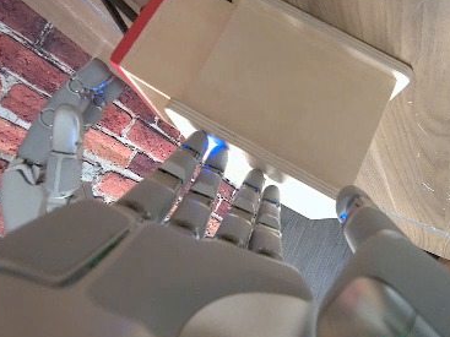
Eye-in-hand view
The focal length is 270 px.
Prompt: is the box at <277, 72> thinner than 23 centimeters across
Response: Yes.

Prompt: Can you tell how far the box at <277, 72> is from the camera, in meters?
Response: About 0.199 meters.

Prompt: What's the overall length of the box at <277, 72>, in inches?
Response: About 7.7 inches.

